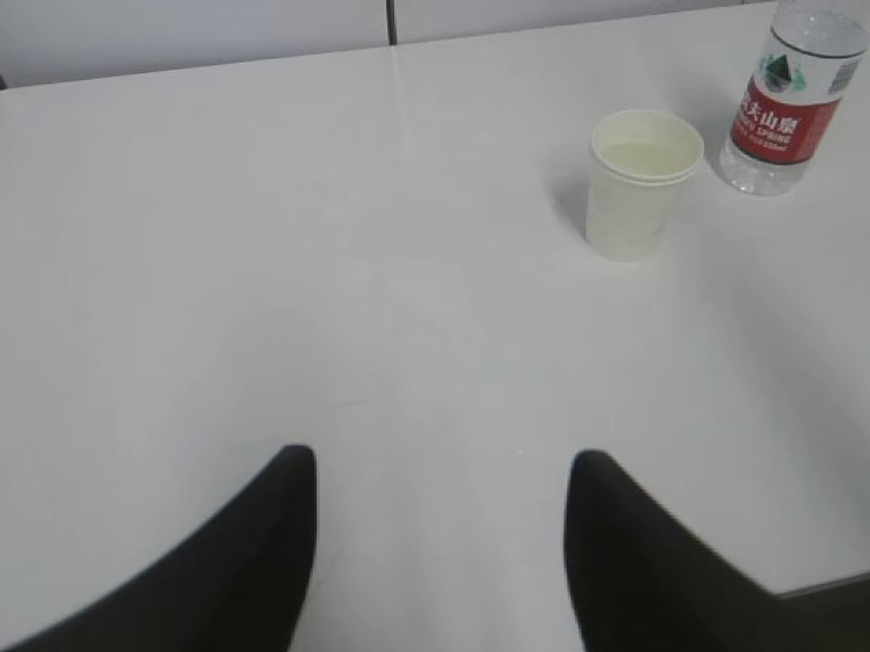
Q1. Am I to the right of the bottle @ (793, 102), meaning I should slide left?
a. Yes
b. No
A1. b. No

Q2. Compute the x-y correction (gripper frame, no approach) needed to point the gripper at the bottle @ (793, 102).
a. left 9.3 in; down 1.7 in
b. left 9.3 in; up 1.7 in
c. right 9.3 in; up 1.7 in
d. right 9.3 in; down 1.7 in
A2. c. right 9.3 in; up 1.7 in

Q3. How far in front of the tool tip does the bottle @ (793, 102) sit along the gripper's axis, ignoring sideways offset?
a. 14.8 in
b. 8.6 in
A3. a. 14.8 in

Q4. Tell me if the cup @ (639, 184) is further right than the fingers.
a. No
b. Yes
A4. b. Yes

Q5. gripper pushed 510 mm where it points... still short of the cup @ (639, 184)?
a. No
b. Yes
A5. a. No

